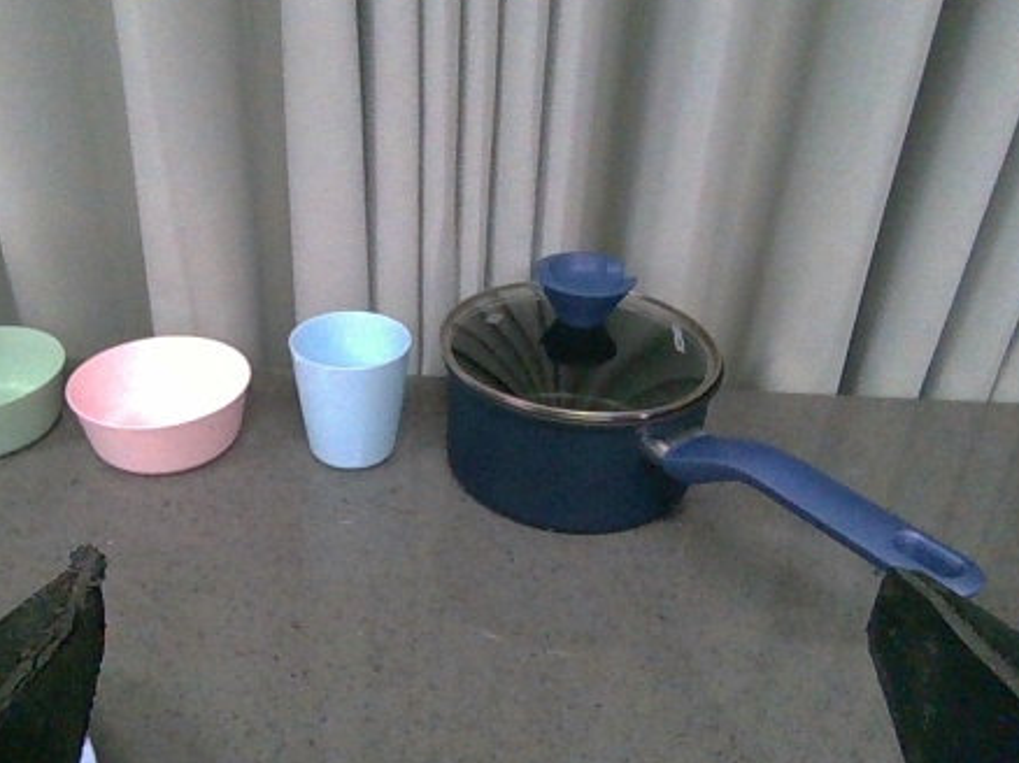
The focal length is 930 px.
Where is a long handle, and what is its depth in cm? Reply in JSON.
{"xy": [813, 508], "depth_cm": 40.1}
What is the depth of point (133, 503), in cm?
55.2
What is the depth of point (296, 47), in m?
0.565
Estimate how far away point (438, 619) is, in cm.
46.9
